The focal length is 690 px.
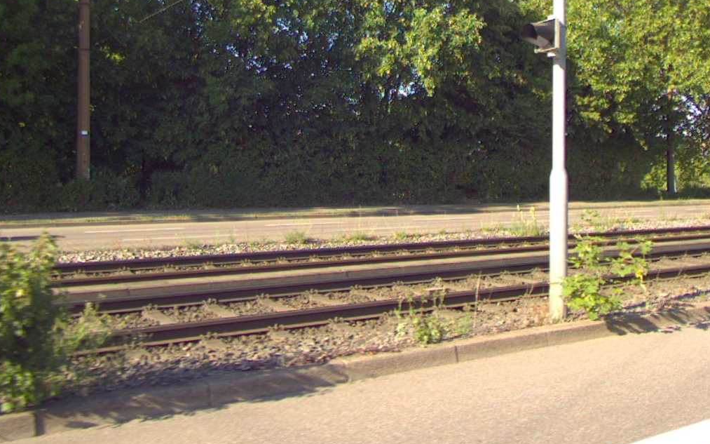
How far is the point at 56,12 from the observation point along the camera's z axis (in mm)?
24772

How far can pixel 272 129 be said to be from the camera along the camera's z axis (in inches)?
1179

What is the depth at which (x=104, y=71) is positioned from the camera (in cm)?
2665

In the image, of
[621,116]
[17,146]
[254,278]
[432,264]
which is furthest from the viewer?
[621,116]

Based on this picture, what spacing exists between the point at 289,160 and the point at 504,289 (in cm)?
2246

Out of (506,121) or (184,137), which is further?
(506,121)

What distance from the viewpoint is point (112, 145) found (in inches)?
1121

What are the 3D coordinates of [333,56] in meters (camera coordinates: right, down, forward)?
(-1.06, -7.62, 32.54)

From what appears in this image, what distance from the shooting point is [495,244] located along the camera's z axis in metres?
12.6

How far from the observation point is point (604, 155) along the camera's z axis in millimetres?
43961

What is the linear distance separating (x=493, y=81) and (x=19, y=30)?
22272mm

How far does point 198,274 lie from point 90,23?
20.6 m

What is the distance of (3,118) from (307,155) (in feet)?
42.1

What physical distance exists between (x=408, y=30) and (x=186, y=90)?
10.6m

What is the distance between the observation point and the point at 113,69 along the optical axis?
27.7 meters

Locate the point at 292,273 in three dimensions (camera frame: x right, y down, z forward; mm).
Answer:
(-824, 638, 9011)

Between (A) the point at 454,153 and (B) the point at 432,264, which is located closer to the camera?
(B) the point at 432,264

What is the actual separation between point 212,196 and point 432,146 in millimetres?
12723

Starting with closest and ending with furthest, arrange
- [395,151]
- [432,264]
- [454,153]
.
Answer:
[432,264] < [395,151] < [454,153]

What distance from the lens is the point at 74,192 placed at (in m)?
24.8

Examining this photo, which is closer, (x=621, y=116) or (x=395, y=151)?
(x=395, y=151)

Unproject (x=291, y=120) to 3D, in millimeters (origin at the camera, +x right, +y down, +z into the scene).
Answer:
(-2908, -4361, 30696)

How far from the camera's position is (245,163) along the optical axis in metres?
28.8
